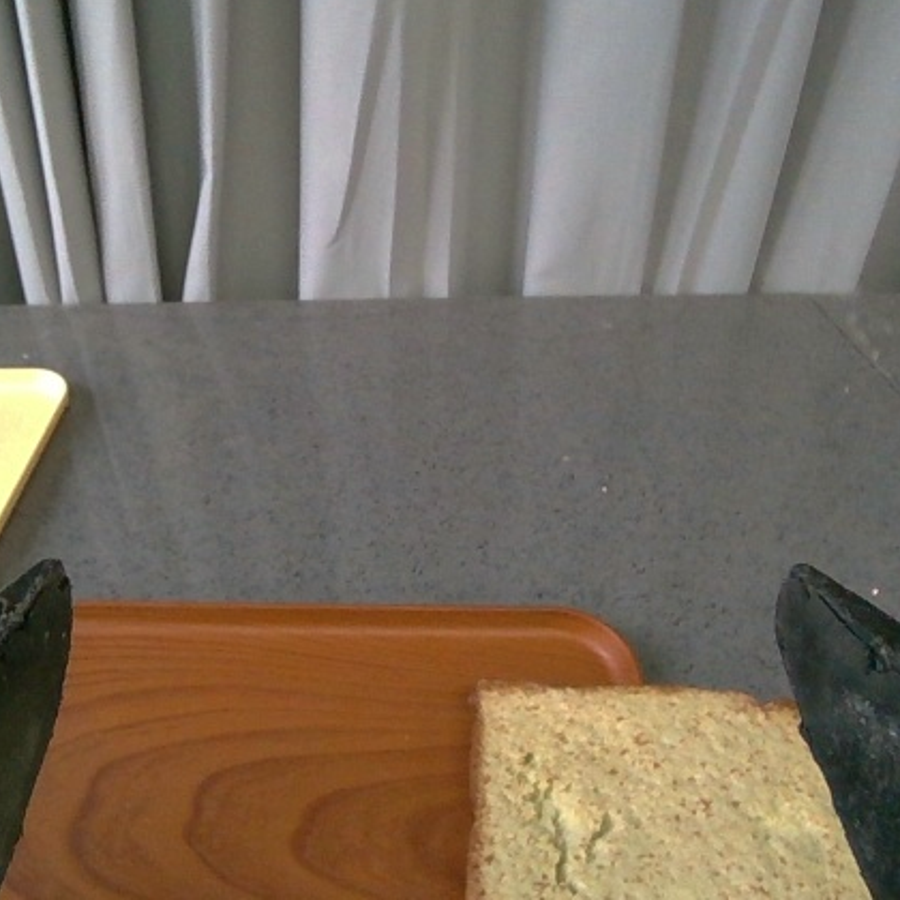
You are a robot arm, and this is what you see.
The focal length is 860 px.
Prompt: Would the gripper have to move left or right to meet the wooden tray located at (247, 753)?
Response: Left.

Prompt: How far in front of the end effector tip, along its axis, is the wooden tray located at (247, 753)?
Response: 15.8 cm.

